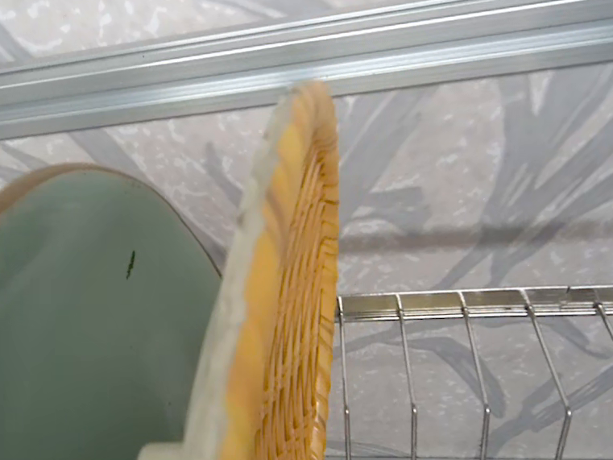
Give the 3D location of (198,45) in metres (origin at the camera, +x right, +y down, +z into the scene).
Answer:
(-0.059, -0.090, 0.293)

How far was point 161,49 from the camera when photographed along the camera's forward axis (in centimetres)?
29.3

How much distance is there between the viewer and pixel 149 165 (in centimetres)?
35.2

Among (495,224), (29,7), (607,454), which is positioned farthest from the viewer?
(607,454)

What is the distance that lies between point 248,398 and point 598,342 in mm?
469

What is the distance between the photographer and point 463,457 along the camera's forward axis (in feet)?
1.81

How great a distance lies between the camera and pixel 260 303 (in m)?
0.07

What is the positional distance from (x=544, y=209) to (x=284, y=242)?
348 millimetres

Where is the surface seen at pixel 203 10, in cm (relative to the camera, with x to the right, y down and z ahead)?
(-5.8, -11.0, 30.1)

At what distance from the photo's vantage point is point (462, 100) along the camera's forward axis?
0.35m

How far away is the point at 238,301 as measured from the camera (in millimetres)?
74

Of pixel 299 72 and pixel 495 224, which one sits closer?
pixel 299 72

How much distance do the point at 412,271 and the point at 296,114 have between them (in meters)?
0.33

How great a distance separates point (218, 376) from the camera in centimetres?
6.8

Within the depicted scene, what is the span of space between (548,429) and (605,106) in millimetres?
296

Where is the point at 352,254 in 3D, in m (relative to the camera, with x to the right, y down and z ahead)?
(0.029, 0.018, 0.410)

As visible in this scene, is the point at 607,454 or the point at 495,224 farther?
the point at 607,454

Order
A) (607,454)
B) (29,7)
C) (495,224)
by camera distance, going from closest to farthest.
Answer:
(29,7)
(495,224)
(607,454)

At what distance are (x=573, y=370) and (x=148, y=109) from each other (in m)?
0.40

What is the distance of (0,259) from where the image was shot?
81mm

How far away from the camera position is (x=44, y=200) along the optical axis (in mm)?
94

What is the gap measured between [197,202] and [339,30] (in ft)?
0.46
